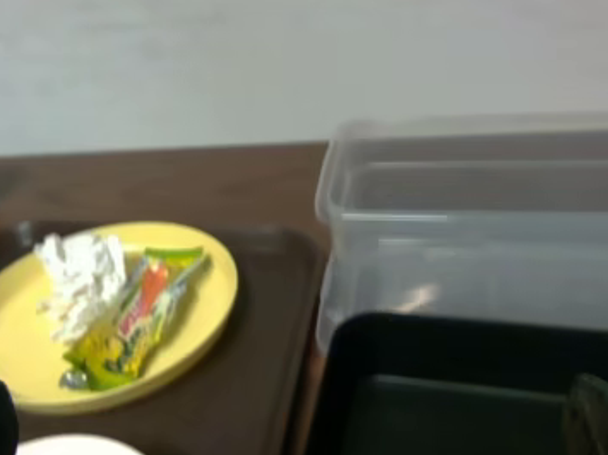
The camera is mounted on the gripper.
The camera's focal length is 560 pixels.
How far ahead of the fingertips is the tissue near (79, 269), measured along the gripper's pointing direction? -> about 0.26 metres
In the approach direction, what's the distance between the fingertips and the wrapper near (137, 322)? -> about 0.23 metres
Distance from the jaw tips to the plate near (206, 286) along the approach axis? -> about 0.27 metres
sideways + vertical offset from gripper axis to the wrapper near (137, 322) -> left: 0.09 metres / down: 0.14 metres
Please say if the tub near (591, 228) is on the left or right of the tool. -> right
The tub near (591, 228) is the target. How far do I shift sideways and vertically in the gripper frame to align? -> right: 0.17 metres / down: 0.06 metres
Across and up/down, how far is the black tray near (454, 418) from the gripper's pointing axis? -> right: 0.09 metres / down: 0.14 metres
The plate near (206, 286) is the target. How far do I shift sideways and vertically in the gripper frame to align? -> left: 0.05 metres / down: 0.13 metres
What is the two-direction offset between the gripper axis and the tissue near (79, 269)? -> left: 0.14 metres / down: 0.11 metres
